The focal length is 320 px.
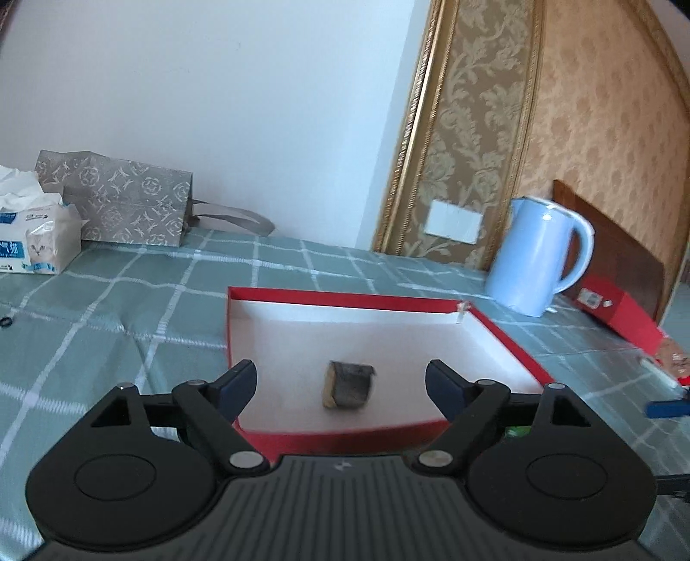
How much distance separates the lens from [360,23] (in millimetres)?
620

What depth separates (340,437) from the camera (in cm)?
17.8

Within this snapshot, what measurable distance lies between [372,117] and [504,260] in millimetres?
475

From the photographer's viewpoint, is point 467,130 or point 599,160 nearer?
point 467,130

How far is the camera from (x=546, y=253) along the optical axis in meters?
0.555

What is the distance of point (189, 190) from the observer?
0.450 meters

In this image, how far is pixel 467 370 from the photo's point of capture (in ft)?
1.093

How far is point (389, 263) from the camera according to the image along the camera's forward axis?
0.669 m

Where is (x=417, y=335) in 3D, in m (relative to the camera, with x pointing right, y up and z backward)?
(0.092, -0.057, -0.380)

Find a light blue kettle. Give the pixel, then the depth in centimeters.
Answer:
(538,254), 56.0 centimeters

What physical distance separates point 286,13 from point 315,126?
32.2cm

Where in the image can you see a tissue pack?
[35, 237]

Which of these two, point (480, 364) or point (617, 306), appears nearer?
point (480, 364)

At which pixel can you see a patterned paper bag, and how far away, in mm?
[124,203], 397 mm

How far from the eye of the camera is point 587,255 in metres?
0.535

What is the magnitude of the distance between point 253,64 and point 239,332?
65.8 cm

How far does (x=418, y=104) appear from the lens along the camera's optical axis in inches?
25.83

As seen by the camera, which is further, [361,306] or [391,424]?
[361,306]

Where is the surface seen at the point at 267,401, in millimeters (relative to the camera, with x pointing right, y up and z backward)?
(-56, -85, -228)

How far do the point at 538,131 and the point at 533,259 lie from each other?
59.9 cm
